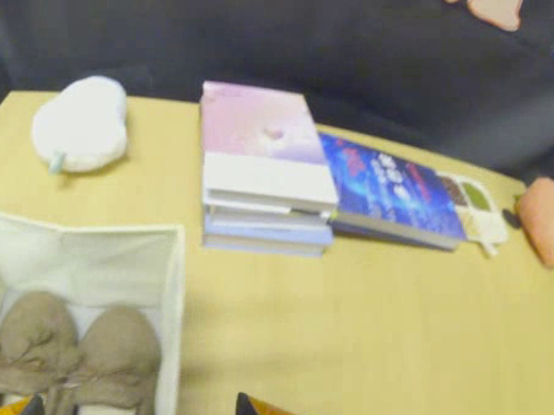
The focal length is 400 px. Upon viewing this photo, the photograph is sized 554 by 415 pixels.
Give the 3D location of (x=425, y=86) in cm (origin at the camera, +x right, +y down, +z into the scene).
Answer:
(34.5, -30.7, 81.9)

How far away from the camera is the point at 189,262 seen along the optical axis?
1.514 ft

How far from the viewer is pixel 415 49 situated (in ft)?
2.443

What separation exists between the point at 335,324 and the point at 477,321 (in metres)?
0.265

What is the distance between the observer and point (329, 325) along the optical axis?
0.460 metres

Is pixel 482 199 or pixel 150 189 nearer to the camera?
pixel 150 189

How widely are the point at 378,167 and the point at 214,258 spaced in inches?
12.36

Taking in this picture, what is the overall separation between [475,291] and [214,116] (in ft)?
1.658

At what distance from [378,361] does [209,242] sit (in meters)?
0.268

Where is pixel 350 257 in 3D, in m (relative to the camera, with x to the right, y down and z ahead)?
(0.103, 0.074, 0.545)

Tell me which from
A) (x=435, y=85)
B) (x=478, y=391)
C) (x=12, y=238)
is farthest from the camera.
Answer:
(x=435, y=85)

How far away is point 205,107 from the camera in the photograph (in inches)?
21.69

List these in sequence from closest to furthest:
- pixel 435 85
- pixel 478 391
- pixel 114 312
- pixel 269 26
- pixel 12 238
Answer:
pixel 12 238 → pixel 114 312 → pixel 478 391 → pixel 269 26 → pixel 435 85

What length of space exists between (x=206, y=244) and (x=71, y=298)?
0.182 meters

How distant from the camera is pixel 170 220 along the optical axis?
49.8 centimetres

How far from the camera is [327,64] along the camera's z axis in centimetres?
77.8

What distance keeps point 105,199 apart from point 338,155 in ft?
1.116

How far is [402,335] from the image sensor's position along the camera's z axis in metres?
0.486

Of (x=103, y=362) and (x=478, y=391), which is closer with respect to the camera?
(x=103, y=362)

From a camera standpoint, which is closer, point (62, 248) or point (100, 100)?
point (62, 248)

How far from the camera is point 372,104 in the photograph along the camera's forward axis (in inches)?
34.00

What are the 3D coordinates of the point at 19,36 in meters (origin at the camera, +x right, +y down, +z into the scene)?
(-0.476, -0.428, 0.628)

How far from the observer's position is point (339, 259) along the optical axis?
0.536 m
